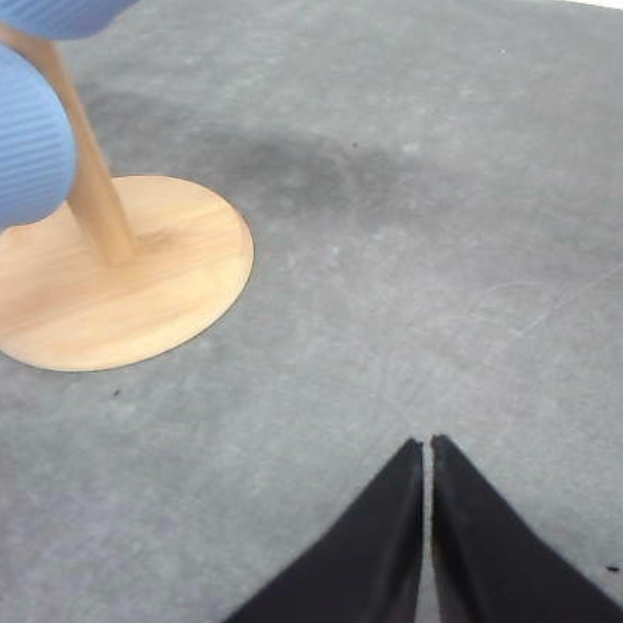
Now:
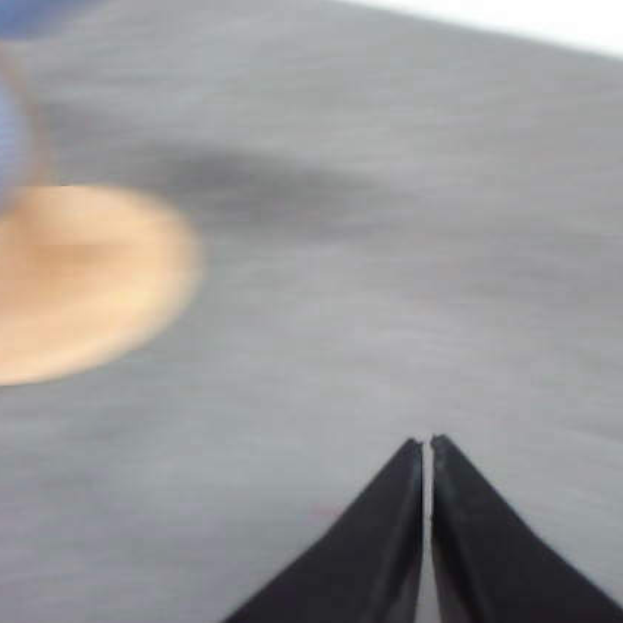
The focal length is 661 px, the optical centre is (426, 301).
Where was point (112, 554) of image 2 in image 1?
[185, 533]
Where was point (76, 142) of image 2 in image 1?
[130, 135]
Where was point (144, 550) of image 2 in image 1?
[215, 529]
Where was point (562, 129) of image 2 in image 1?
[609, 101]
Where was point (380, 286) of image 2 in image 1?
[429, 268]
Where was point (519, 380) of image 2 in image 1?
[572, 360]
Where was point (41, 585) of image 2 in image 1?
[121, 563]
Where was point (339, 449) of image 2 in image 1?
[395, 431]
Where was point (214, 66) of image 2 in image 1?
[258, 52]
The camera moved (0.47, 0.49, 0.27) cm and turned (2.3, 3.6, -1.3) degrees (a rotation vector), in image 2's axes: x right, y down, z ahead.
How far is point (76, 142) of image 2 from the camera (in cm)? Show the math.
Match in image 1: (130, 135)
Lens distortion: small
Corrected for the turn = (130, 135) rotated by (-2.3, -3.6, 1.3) degrees = (85, 151)
Shift in x = 85 - 76 = 9 px, too small to triangulate
Depth ≈ 47.7 cm
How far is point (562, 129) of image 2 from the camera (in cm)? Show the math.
Match in image 1: (609, 101)
Lens distortion: small
Corrected for the turn = (609, 101) rotated by (-2.3, -3.6, 1.3) degrees = (567, 136)
Shift in y = 136 - 129 = 7 px, too small to triangulate
Depth ≈ 54.6 cm
